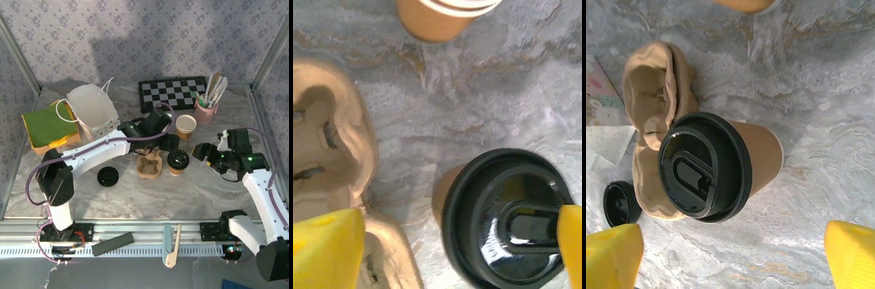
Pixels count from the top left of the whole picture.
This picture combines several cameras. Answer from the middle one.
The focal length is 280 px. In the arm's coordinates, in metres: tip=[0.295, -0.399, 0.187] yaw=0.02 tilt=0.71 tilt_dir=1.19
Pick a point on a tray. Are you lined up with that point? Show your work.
Tray: pixel (293, 137)
Spot straight below the gripper: (399, 192)
Offset right in the picture ≈ -0.084 m
Offset up in the picture ≈ 0.043 m
Picture right, in the arm's axes = (cos(yaw), sin(yaw)) = (cos(0.02), sin(0.02)) = (1.000, 0.020)
Picture up, in the arm's axes = (-sin(yaw), cos(yaw)) = (-0.020, 1.000)
Move = offset right * picture right + offset up * picture up = -0.084 * (1.000, 0.020) + 0.043 * (-0.020, 1.000) = (-0.085, 0.041) m
Goal = tip + move = (0.295, -0.399) + (-0.085, 0.041) = (0.210, -0.358) m
Length of the move = sqrt((-0.085)^2 + 0.041^2) = 0.094 m
Lined up (within 0.02 m)? 0.094 >= 0.02, so no
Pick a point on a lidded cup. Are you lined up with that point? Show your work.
Lidded cup: pixel (506, 218)
Spot straight below the gripper: (399, 192)
Offset right in the picture ≈ 0.047 m
Offset up in the picture ≈ -0.008 m
Picture right, in the arm's axes = (cos(yaw), sin(yaw)) = (cos(0.02), sin(0.02)) = (1.000, 0.020)
Picture up, in the arm's axes = (-sin(yaw), cos(yaw)) = (-0.020, 1.000)
Move = offset right * picture right + offset up * picture up = 0.047 * (1.000, 0.020) + (-0.008) * (-0.020, 1.000) = (0.047, -0.007) m
Goal = tip + move = (0.295, -0.399) + (0.047, -0.007) = (0.342, -0.406) m
Length of the move = sqrt(0.047^2 + (-0.007)^2) = 0.048 m
Lined up (within 0.02 m)? 0.048 >= 0.02, so no
